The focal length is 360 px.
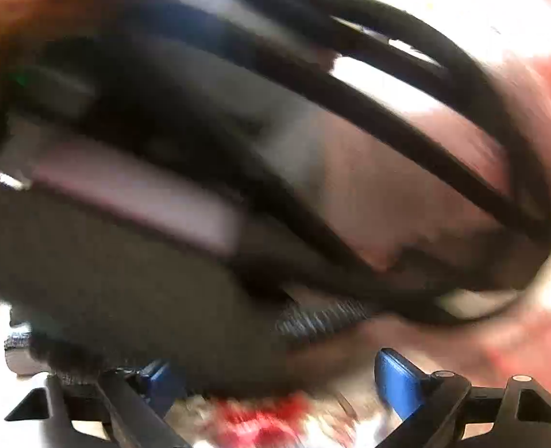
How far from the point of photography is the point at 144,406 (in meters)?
0.076

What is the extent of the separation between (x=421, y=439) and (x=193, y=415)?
3.80 inches

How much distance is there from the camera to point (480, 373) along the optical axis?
13.1cm

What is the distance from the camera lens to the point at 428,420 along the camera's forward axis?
0.068m

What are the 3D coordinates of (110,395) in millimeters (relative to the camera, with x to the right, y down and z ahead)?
(-43, 43, 78)

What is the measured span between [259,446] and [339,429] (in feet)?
0.104

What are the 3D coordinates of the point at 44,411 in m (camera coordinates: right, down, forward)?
(-0.063, 0.048, 0.072)

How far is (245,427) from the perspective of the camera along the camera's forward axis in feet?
0.399

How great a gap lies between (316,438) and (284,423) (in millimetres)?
14

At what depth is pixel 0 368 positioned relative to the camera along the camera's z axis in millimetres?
164

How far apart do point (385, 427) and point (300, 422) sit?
3.5 cm

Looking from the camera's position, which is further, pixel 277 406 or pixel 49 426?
pixel 277 406

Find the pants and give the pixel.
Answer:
(322, 319)

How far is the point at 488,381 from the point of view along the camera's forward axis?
127mm

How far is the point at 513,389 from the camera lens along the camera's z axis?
7.5 centimetres

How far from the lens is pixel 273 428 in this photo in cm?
12.2

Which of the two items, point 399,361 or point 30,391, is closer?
point 30,391

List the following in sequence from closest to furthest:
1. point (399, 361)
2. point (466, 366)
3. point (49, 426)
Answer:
point (49, 426)
point (399, 361)
point (466, 366)
